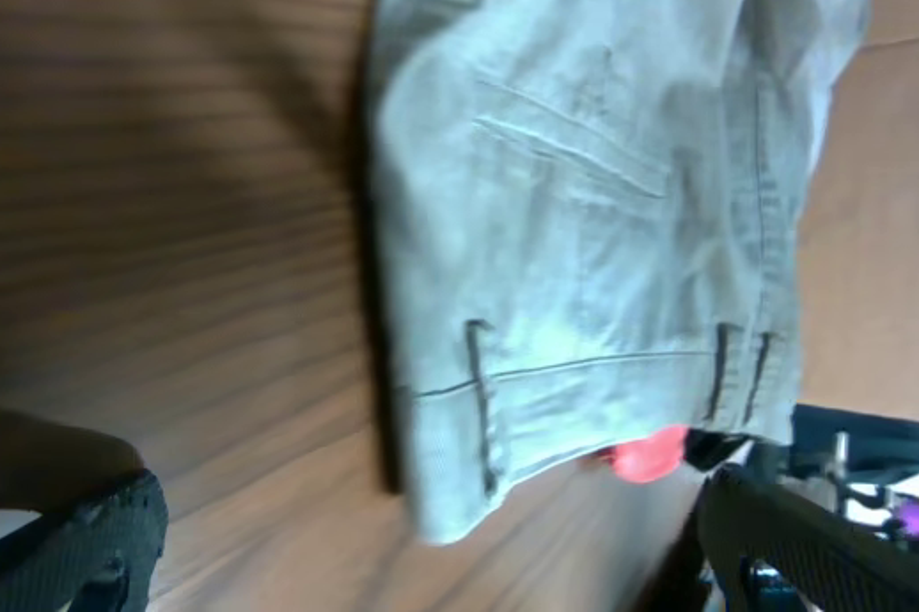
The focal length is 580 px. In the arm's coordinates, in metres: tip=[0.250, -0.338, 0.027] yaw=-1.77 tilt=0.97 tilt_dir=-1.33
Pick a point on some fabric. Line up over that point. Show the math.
Fabric: pixel (598, 103)
Where the gripper would land: (283, 447)
Error right in the picture: about 0.129 m
Error up in the picture: about 0.091 m
Picture right, in the arm's axes = (cos(yaw), sin(yaw)) = (cos(-1.77), sin(-1.77)) = (-0.198, -0.980)
Picture up, in the arm's axes = (-sin(yaw), cos(yaw)) = (0.980, -0.198)
Move = error right * picture right + error up * picture up = 0.129 * (-0.198, -0.980) + 0.091 * (0.980, -0.198) = (0.064, -0.144) m
New position = tip + move = (0.250, -0.338) + (0.064, -0.144) = (0.314, -0.482) m
Length of the move = sqrt(0.064^2 + (-0.144)^2) = 0.158 m
Lined up to begin with (within 0.02 m)? 0.158 >= 0.02, so no
